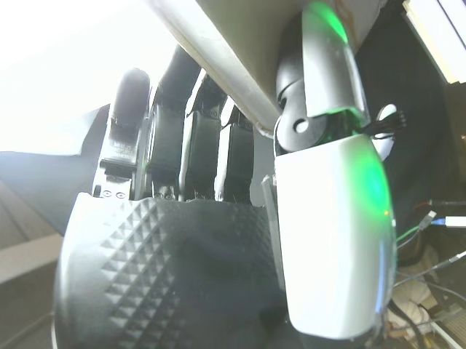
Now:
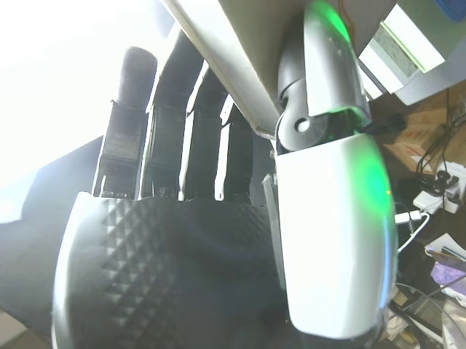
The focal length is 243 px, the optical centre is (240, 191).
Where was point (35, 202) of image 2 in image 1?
[96, 139]
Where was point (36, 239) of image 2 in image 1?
[93, 174]
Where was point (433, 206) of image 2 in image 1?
out of view
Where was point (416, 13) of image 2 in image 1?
out of view
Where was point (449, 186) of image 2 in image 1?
out of view
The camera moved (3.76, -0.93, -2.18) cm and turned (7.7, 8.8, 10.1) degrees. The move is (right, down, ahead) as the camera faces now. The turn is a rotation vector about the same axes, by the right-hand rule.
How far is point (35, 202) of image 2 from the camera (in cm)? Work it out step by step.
Match in image 1: (96, 139)
Lens distortion: too large to triangulate
Depth ≈ 71.2 cm
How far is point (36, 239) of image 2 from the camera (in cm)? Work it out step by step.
Match in image 1: (93, 174)
Lens distortion: too large to triangulate
Depth ≈ 71.8 cm
